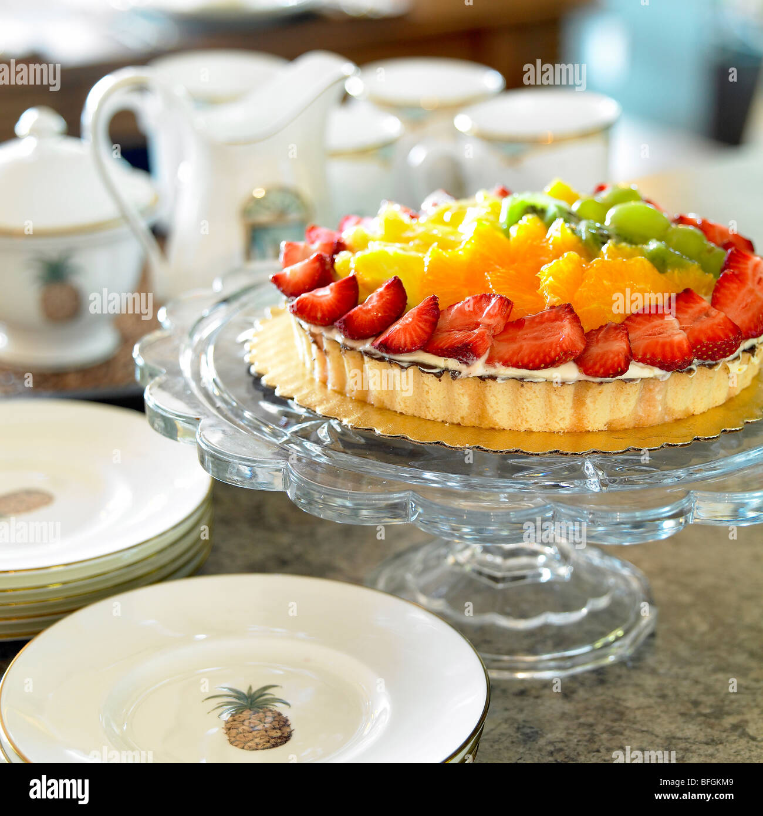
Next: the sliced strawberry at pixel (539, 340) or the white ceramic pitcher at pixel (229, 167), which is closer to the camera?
the sliced strawberry
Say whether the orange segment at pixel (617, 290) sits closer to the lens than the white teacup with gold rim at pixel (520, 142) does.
yep
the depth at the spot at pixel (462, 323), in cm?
around 66.1 centimeters
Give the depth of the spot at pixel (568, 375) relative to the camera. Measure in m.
around 0.659 meters
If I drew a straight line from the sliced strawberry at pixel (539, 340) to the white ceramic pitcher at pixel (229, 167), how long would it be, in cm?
around 27.6 centimeters
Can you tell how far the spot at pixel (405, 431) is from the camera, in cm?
around 66.6 centimeters
